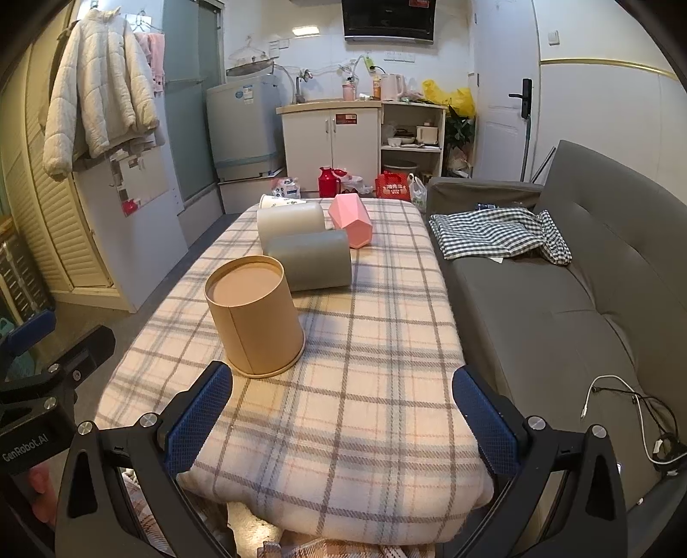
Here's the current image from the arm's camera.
Query: Find a checked cloth and give the pixel. Not visible? Then just say unknown.
Result: x=497, y=231
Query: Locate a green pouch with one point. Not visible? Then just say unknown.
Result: unknown
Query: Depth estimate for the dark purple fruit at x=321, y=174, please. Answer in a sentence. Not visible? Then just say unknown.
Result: unknown
Query: Work out how far pixel x=154, y=293 is from the camera's viewpoint. Tell me briefly.
Result: Maybe 1194 millimeters.
Query: What is the distance between the camera and pixel x=486, y=110? Answer in a sentence.
Result: Pixel x=486, y=110 sits about 1446 millimeters away.
